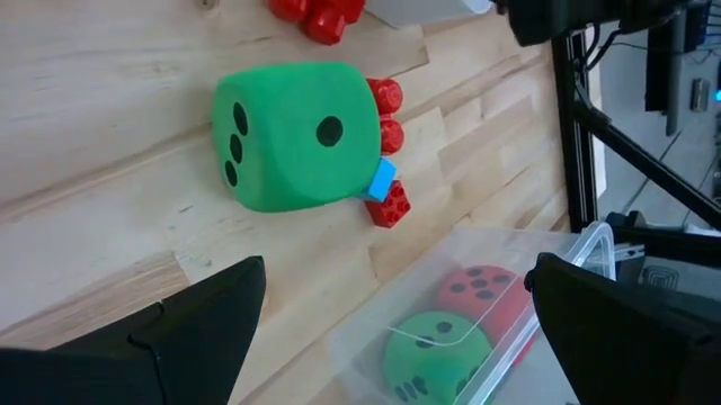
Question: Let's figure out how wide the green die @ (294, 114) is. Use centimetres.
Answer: About 10.2 cm

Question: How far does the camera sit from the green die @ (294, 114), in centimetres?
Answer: About 18.8 cm

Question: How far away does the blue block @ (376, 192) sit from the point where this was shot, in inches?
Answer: About 11.6 in

